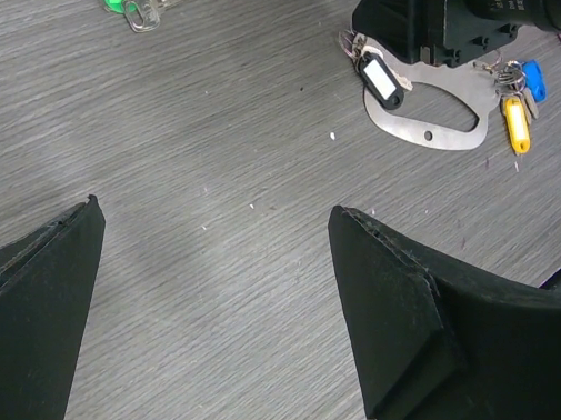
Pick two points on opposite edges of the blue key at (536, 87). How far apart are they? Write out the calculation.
Physical size ≈ 3.9 cm
Edges: (530, 60), (540, 103)
Apparent size = sqrt((540 - 530)^2 + (103 - 60)^2) = 44 px
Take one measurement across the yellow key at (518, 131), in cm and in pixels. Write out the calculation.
Physical size ≈ 4.9 cm
Edges: (511, 98), (523, 153)
Apparent size = sqrt((523 - 511)^2 + (153 - 98)^2) = 56 px
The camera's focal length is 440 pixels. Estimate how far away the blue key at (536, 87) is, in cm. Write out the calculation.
Distance = focal length * physical size / apparent size = 440 * 3.9 / 44 = 39.0 cm
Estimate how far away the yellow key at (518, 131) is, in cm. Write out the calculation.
Distance = focal length * physical size / apparent size = 440 * 4.9 / 56 = 38.5 cm
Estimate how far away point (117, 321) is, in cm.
24.0
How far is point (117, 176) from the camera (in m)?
0.25
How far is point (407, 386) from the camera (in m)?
0.09
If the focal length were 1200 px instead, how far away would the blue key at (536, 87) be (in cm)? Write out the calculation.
Distance = focal length * physical size / apparent size = 1200 * 3.9 / 44 = 106.4 cm
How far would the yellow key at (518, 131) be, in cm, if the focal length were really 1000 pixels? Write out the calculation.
Distance = focal length * physical size / apparent size = 1000 * 4.9 / 56 = 87.5 cm
